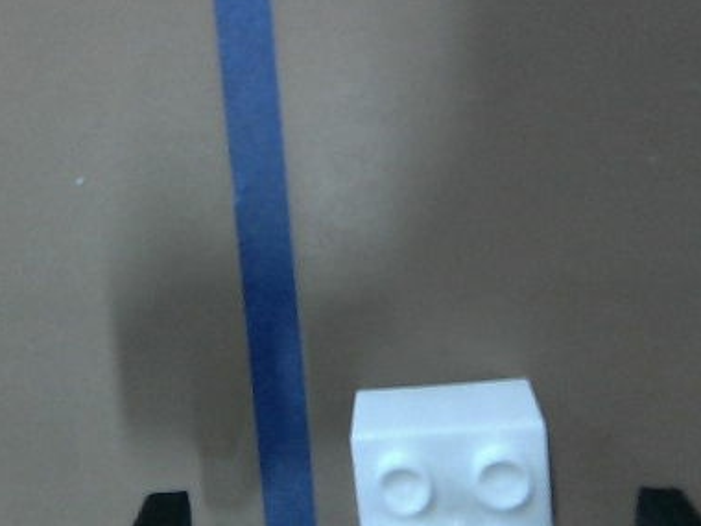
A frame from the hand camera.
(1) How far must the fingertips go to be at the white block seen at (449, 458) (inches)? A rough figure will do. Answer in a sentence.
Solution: The white block seen at (449, 458) lies roughly 1 in from the fingertips.
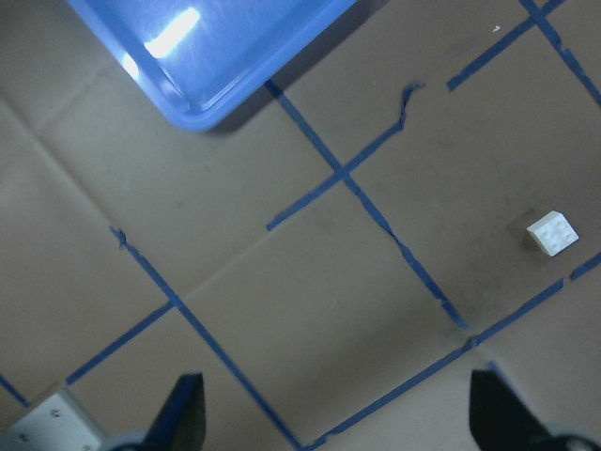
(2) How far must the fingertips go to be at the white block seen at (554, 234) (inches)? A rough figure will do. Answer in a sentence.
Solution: The white block seen at (554, 234) lies roughly 14 in from the fingertips.
